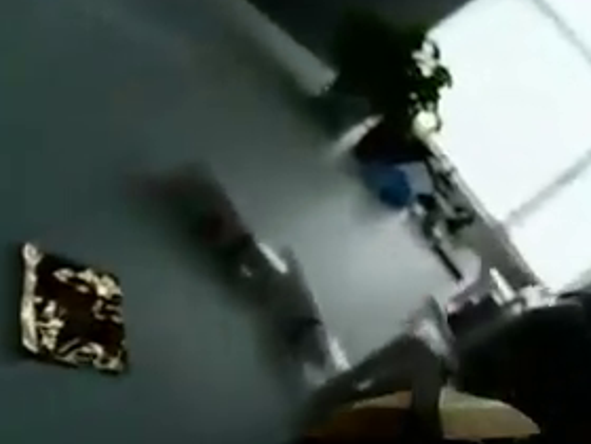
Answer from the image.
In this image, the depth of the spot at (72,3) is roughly 39 centimetres.
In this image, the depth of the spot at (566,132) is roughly 212 centimetres.
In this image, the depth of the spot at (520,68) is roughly 220 centimetres.
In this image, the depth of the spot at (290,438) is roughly 27 centimetres.
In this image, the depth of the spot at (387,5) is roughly 244 centimetres.
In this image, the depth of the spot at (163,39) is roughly 54 centimetres.
